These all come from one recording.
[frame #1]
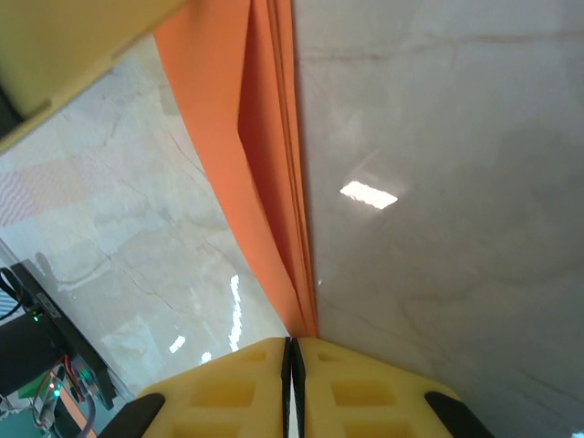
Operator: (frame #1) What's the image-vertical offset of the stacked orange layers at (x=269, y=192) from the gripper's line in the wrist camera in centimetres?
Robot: 4.4 cm up.
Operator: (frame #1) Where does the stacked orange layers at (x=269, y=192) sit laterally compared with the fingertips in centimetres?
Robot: 0.5 cm left.
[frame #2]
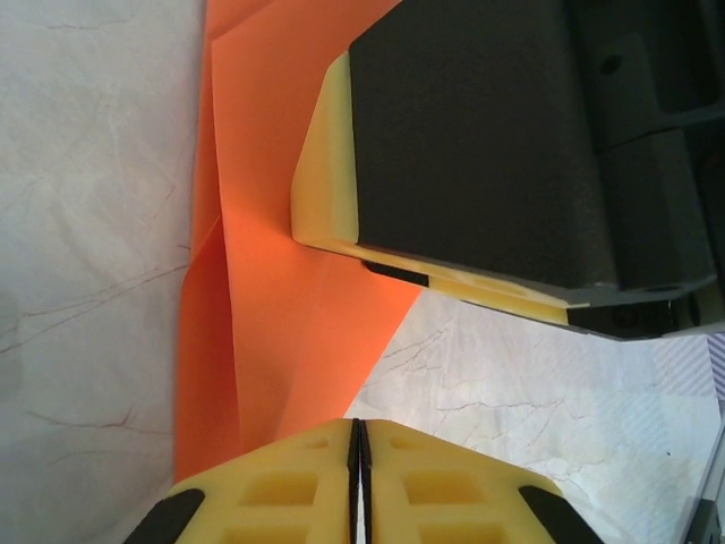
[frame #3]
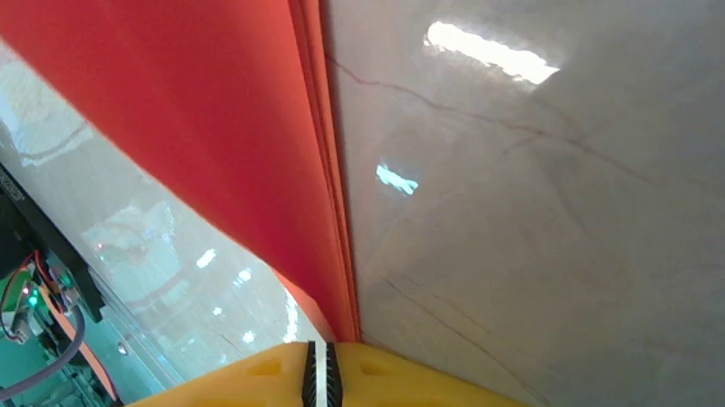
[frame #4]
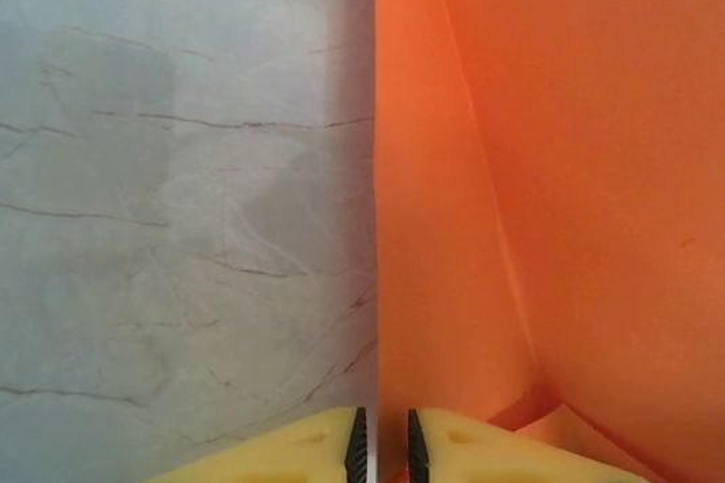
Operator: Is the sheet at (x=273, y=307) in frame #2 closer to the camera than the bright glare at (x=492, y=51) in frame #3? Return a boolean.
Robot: False
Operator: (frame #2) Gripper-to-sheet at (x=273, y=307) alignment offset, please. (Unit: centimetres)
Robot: 2.1 cm left, 1.6 cm up.
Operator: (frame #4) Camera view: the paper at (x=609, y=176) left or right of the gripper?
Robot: Right.
